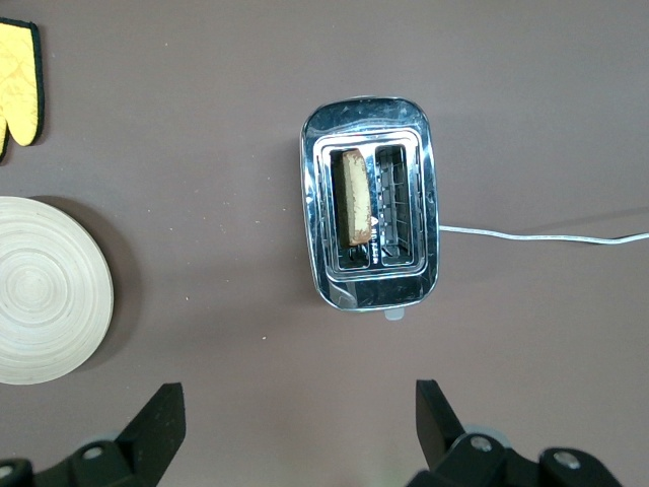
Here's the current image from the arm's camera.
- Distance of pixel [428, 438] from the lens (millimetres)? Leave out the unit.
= 133
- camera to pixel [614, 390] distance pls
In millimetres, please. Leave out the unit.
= 670
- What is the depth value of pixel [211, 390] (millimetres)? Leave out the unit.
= 671
